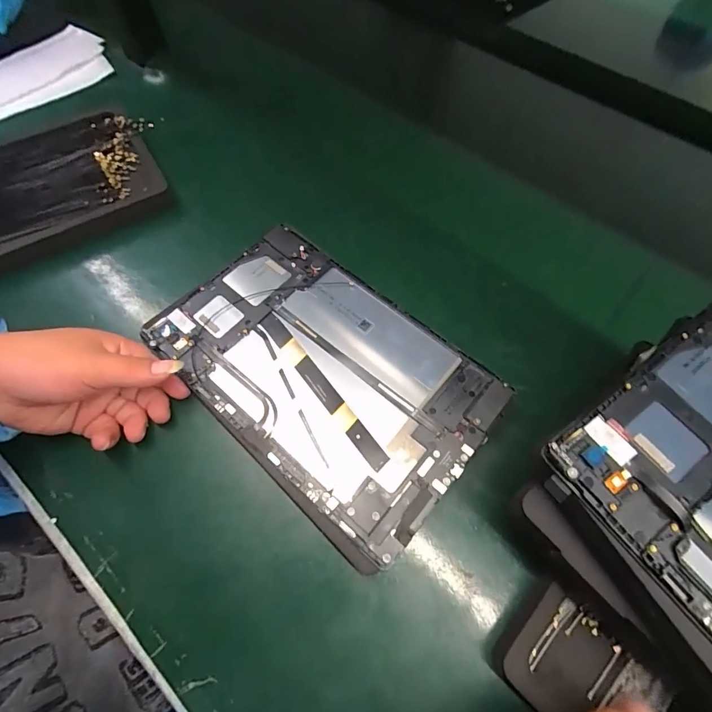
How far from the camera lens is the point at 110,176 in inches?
15.73

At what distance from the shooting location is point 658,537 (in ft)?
0.58

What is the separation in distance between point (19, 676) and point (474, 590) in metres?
0.25

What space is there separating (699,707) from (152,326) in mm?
411

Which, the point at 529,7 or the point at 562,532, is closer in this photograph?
the point at 562,532

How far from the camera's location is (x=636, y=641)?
8.96 inches

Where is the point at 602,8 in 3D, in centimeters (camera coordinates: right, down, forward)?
(39.3, -55.4, 63.7)

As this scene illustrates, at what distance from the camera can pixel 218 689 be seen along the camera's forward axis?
23.6 cm

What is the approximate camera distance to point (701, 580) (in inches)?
6.68

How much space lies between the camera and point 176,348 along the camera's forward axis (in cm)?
30.2

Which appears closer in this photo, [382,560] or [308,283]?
[382,560]

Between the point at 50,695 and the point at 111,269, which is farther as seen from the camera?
the point at 111,269

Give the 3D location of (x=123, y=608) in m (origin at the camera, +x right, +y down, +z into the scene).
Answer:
(-0.146, 0.159, 0.251)

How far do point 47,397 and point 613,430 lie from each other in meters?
0.32

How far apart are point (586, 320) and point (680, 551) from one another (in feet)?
0.68

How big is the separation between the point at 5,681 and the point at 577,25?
0.97 m

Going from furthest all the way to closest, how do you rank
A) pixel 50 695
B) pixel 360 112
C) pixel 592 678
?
pixel 360 112
pixel 592 678
pixel 50 695

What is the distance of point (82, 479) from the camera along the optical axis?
0.927 ft

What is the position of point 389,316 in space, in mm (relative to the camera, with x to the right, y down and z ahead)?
(26, -31, 312)

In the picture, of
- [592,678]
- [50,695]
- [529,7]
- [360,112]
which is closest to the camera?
[50,695]

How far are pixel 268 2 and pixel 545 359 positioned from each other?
78.3 cm

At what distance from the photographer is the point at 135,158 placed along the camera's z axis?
1.348 feet

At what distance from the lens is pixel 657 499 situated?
0.18m
